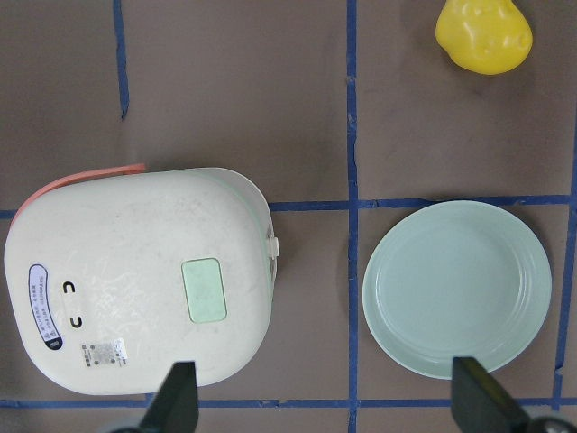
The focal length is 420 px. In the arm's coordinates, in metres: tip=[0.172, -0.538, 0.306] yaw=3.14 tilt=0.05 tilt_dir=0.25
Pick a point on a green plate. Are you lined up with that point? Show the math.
Green plate: pixel (457, 281)
Spot straight below the gripper: (316, 239)
Error right in the picture ≈ 0.157 m
Error up in the picture ≈ -0.050 m
Picture right, in the arm's axes = (cos(yaw), sin(yaw)) = (cos(3.14), sin(3.14)) = (-1.000, 0.002)
Picture up, in the arm's axes = (-sin(yaw), cos(yaw)) = (-0.002, -1.000)
Move = error right * picture right + error up * picture up = 0.157 * (-1.000, 0.002) + (-0.050) * (-0.002, -1.000) = (-0.157, 0.050) m
New position = tip + move = (0.172, -0.538) + (-0.157, 0.050) = (0.015, -0.488) m
Distance to move = sqrt((-0.157)^2 + 0.050^2) = 0.165 m
Lined up (within 0.02 m)? 0.165 >= 0.02, so no
